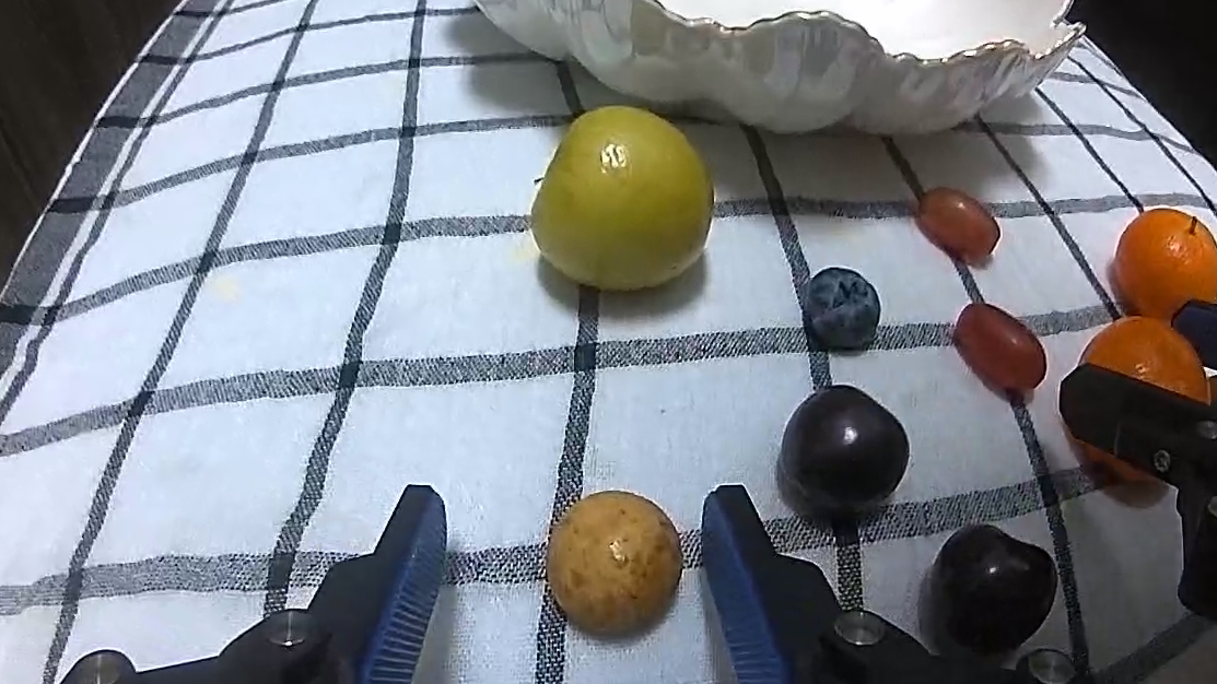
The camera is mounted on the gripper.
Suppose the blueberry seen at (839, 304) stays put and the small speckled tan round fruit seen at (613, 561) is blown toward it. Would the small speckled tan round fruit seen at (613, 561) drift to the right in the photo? yes
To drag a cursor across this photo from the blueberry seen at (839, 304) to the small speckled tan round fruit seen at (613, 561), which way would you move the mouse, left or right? left
